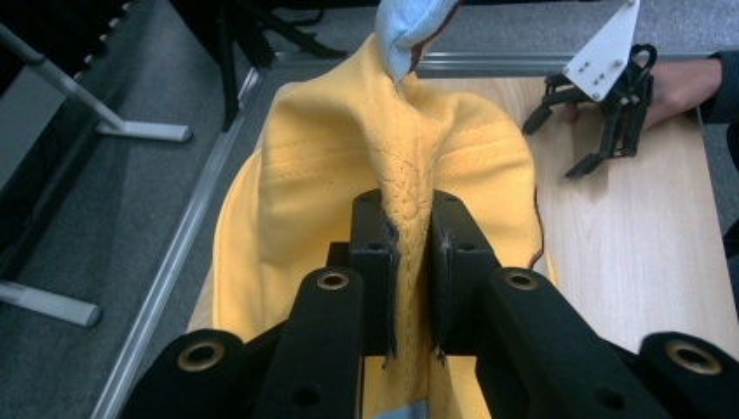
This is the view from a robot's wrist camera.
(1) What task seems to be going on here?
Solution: Handling a cloth item
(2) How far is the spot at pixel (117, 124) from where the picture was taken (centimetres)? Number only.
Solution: 164.1
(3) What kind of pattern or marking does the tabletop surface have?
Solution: Light wood grain
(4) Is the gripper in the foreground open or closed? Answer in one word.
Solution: Closed
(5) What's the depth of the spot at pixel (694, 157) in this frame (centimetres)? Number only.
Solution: 44.4
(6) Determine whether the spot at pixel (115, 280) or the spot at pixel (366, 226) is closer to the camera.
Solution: spot at pixel (366, 226)
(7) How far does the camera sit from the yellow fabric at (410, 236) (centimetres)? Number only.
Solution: 9.0
